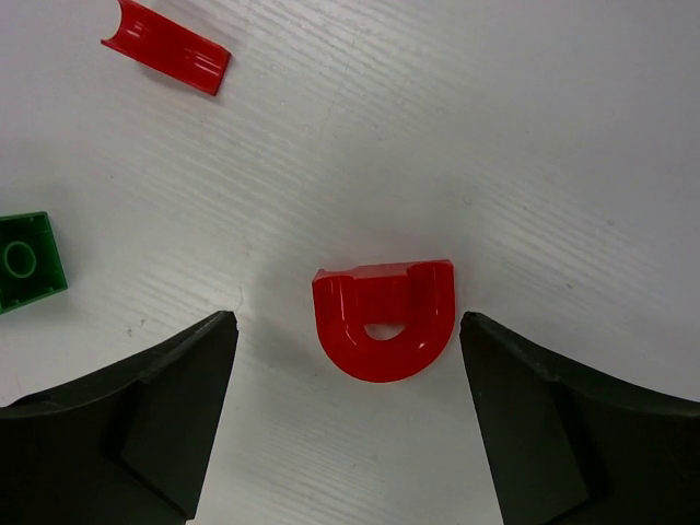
> Quick one: tapping the red half-round lego located at [411, 294] to move it farther from the green brick located at [33, 276]. right or left side, as seen in the image?
Options: left | right
left
> To widen the gap between the red half-round lego located at [411, 294] and the green brick located at [33, 276] by nudging only the green brick located at [33, 276], which side of the green brick located at [33, 276] do you touch, left or right, in the camera's view?
Options: right | left
right
